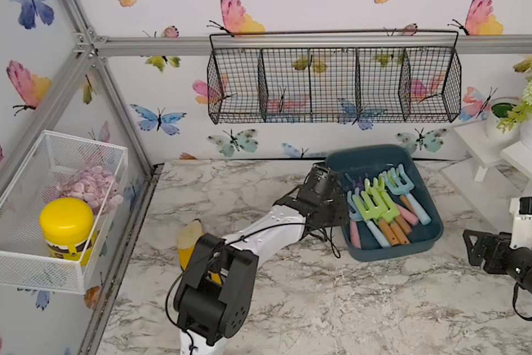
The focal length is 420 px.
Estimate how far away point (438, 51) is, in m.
0.943
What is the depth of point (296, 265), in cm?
103.0
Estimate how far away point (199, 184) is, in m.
1.207
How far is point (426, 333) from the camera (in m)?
0.922
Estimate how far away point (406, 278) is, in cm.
100.7
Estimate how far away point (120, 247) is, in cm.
112.4
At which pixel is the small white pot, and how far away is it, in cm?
(496, 108), 104.2 cm
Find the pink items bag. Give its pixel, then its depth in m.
(97, 186), 0.705 m
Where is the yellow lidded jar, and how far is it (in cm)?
(67, 222), 64.5 cm
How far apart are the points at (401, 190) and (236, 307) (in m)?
0.680
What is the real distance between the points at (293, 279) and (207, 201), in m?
0.350
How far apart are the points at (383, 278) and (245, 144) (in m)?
0.568
